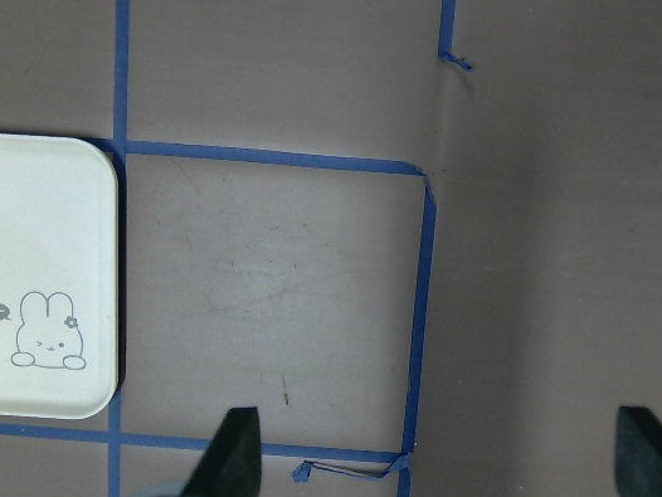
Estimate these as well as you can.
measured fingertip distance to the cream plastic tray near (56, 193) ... 40.5 cm
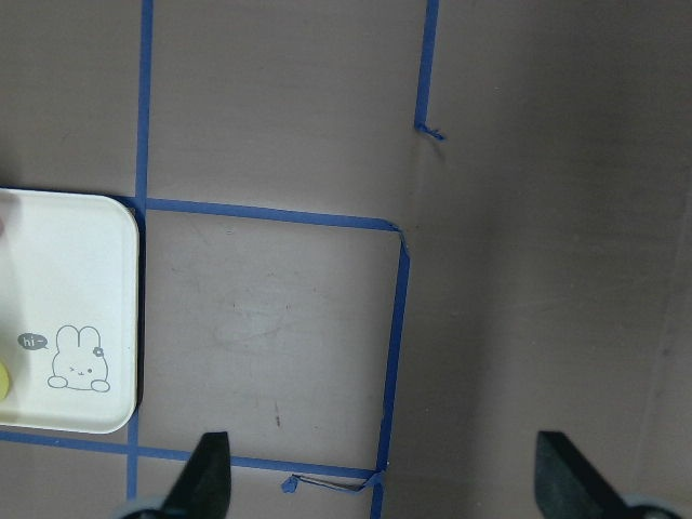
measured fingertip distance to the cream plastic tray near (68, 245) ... 40.6 cm
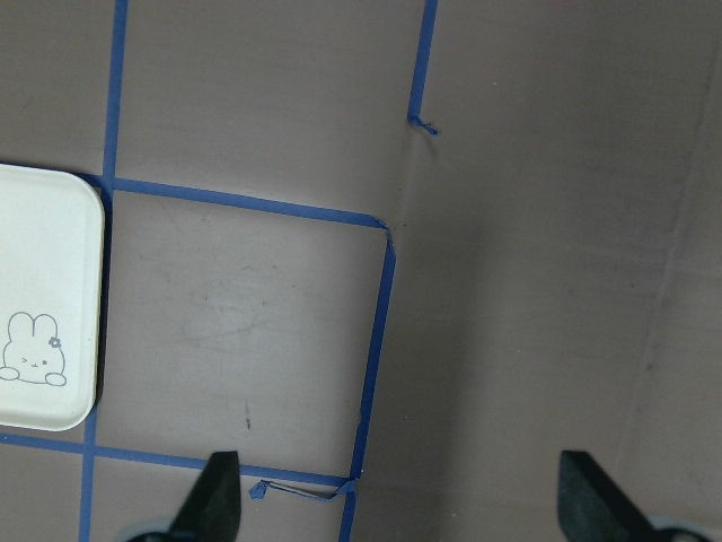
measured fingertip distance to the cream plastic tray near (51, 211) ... 40.0 cm
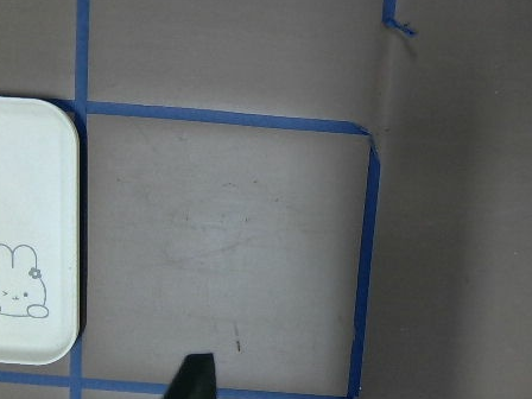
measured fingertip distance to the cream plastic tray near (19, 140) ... 40.6 cm
